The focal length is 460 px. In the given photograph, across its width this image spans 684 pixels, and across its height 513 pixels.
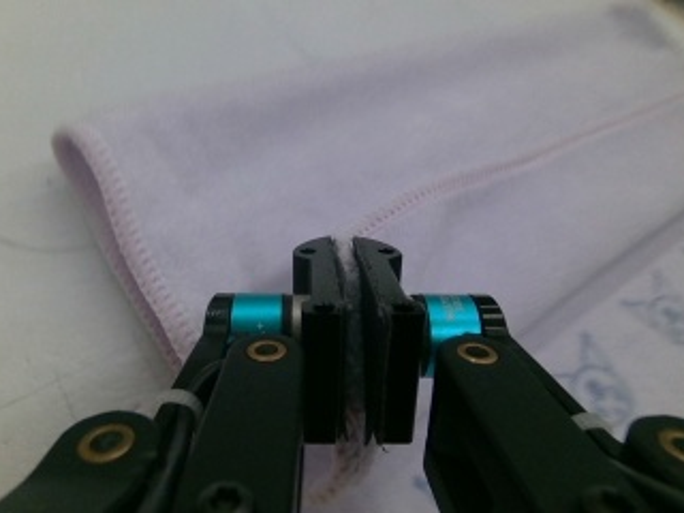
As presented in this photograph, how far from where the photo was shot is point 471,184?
193mm

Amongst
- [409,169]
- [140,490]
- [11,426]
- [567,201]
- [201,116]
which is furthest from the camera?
[567,201]

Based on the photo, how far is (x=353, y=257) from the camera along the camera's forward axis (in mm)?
112

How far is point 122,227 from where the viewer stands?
4.17 inches

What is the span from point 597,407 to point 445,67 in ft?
0.534

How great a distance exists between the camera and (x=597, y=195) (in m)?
0.218

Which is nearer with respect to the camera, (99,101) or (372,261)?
(372,261)

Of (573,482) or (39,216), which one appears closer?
(573,482)

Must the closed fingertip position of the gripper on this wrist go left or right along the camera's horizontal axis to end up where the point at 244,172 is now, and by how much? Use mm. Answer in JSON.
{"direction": "left", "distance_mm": 33}

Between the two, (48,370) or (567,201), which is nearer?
(48,370)

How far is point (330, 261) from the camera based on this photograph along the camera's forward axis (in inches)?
3.82

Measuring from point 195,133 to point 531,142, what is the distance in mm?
156

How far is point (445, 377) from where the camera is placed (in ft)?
0.232

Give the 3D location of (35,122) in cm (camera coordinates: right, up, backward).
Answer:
(-10.1, 4.4, -14.2)

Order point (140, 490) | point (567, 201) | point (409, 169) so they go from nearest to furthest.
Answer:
point (140, 490) → point (409, 169) → point (567, 201)

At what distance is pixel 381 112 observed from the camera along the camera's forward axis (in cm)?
19.9

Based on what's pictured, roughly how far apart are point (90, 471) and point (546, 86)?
0.273 m

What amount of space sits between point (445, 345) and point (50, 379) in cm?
9.0

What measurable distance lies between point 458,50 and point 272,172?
13.4 cm

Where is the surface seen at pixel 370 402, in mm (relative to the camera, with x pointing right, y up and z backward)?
(5, -27, -86)

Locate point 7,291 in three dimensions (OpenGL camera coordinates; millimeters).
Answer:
(-85, -9, -109)

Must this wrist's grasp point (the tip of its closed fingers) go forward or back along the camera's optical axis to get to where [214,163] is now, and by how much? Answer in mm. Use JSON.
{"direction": "forward", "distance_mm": 37}

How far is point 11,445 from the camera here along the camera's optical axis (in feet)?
0.301

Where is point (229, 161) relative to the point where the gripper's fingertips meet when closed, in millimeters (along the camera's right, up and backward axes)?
(-38, 39, -43)

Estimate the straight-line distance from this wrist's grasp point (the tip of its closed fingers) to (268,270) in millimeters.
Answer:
28

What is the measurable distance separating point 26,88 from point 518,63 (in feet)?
0.770

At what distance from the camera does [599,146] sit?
0.241 metres
